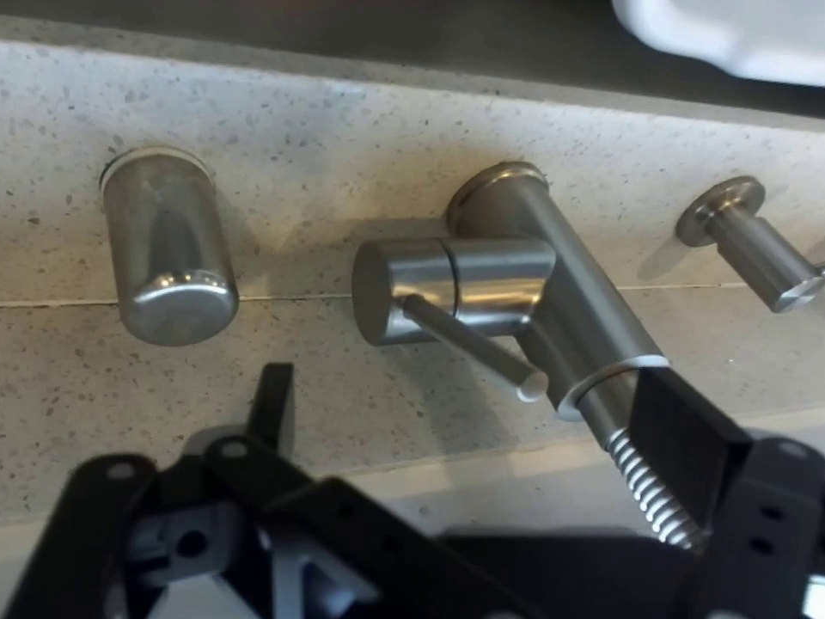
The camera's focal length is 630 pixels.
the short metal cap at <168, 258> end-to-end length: 8 cm
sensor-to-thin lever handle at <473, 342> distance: 21 cm
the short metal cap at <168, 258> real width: 4 cm
